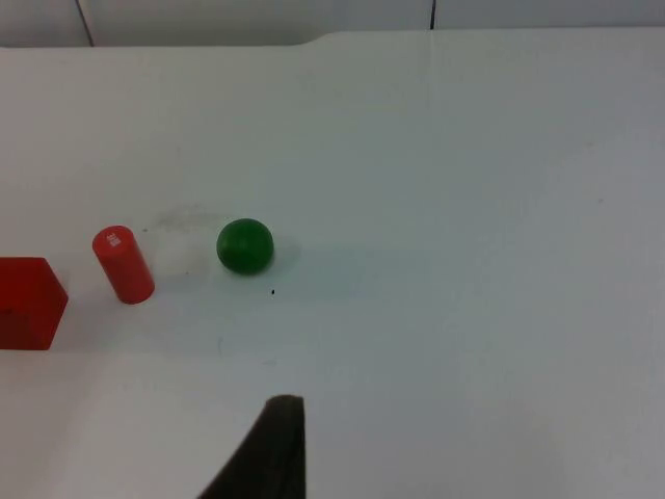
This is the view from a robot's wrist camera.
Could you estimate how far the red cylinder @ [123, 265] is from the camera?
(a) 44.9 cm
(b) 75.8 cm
a
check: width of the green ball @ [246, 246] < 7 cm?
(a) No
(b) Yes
b
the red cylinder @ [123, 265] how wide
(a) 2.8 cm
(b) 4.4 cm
a
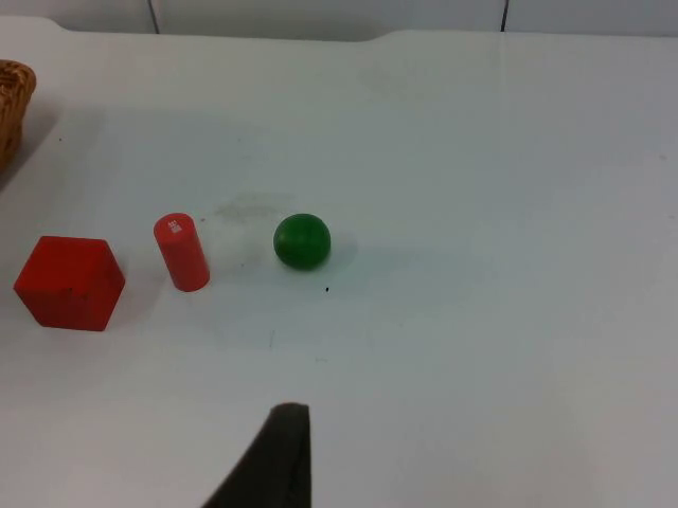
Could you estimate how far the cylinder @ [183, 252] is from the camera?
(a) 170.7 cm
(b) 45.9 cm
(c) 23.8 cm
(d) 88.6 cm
b
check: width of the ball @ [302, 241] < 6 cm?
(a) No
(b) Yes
b
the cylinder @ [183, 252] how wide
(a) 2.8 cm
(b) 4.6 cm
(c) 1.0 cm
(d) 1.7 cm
a
